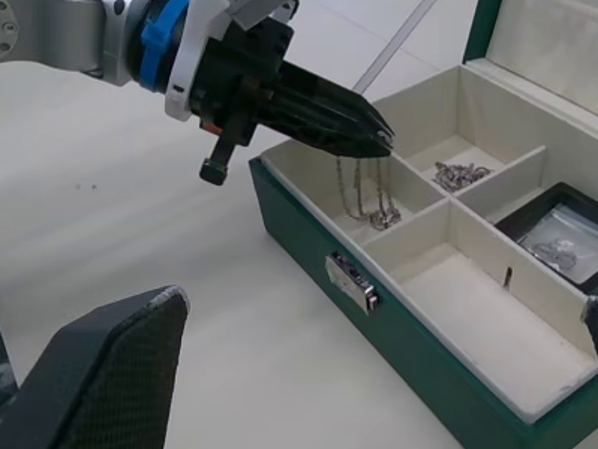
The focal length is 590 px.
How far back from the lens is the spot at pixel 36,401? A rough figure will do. Somewhere near 6 centimetres.
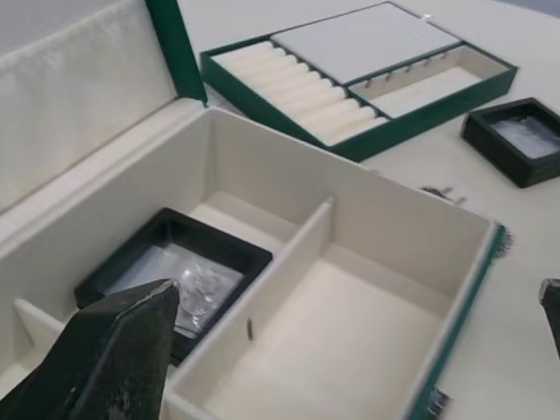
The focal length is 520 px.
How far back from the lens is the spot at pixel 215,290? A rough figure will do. Somewhere near 27 centimetres.
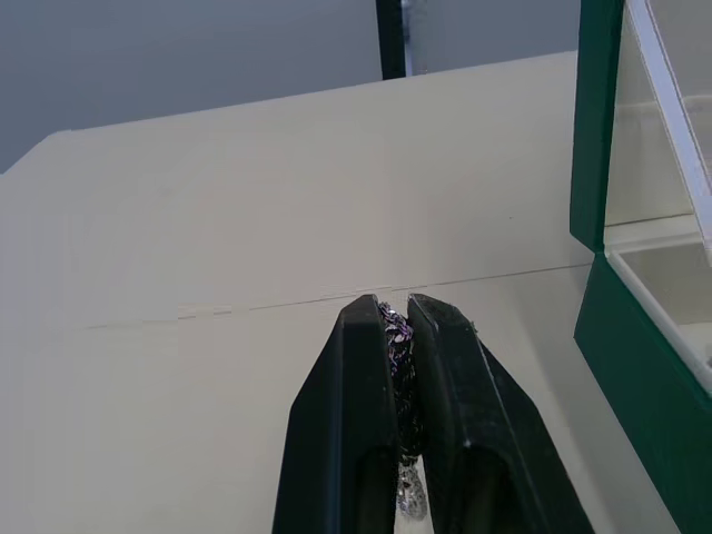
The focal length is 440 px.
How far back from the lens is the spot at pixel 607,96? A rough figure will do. Somewhere near 17 centimetres.
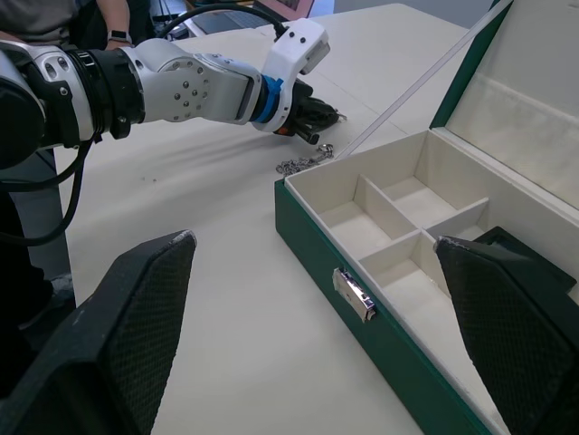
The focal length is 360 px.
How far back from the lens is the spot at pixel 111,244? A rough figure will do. Somewhere near 31 centimetres.
